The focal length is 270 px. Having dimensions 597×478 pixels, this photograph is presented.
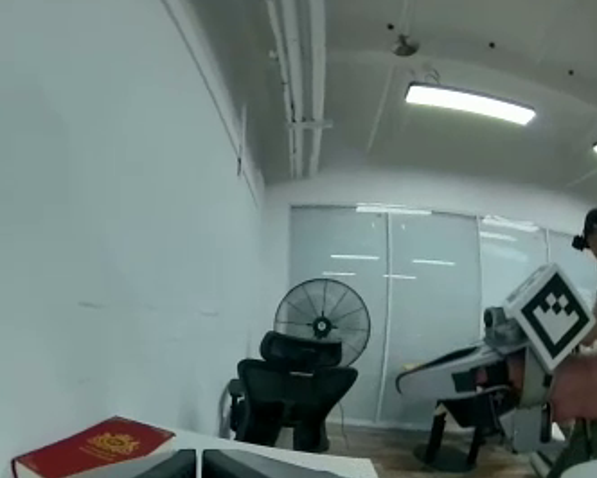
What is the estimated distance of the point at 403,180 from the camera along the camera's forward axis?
3.320 metres

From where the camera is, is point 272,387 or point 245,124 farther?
point 245,124

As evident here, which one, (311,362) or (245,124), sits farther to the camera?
(245,124)

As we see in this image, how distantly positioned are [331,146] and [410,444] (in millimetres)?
3296

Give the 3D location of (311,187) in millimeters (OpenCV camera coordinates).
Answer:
(159, -577, 3286)

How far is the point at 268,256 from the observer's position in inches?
117.72

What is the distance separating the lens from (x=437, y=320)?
286.7cm

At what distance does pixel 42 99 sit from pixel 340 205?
9.971ft

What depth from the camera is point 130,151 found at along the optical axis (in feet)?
1.997

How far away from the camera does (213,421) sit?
3.875 ft

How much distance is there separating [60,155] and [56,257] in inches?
7.64

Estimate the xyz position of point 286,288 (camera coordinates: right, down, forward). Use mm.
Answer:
(-110, 512, 2903)

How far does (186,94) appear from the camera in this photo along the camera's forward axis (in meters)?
1.011

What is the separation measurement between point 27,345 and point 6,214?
213 millimetres

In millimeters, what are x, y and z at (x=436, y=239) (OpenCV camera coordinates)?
(1504, -41, 3130)

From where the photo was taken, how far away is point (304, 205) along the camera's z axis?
10.610ft

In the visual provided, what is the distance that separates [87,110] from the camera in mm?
449

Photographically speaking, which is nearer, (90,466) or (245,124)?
(90,466)

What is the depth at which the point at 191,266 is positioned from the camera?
0.984 metres

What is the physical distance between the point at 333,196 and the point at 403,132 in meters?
1.253

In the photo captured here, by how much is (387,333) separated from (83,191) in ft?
9.614

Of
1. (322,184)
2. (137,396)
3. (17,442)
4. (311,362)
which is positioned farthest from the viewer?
(322,184)

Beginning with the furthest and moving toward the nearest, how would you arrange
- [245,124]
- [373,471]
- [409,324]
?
[409,324] > [245,124] > [373,471]
